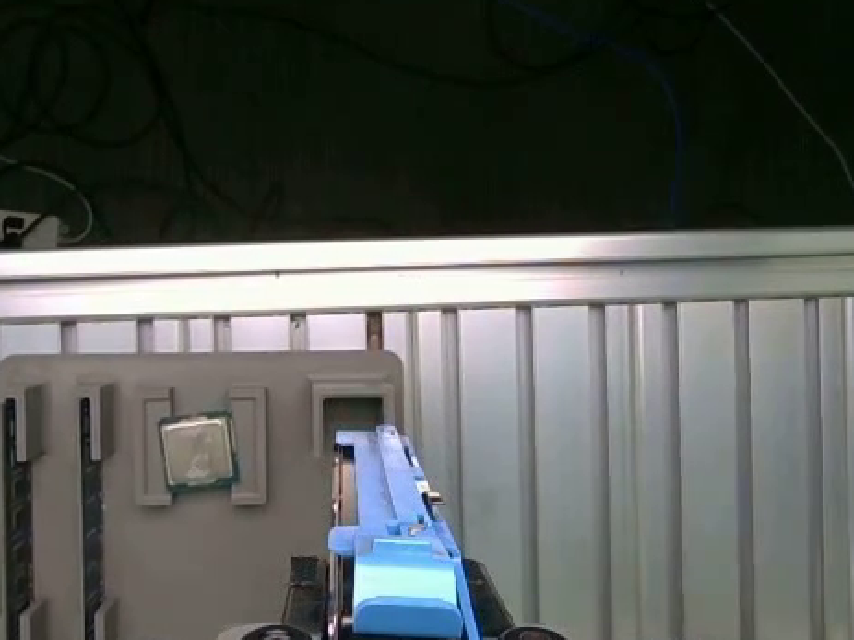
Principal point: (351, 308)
1. position of the small chip wrt camera, x right, y down, z forward, units cm?
-7.7, 6.6, 36.2
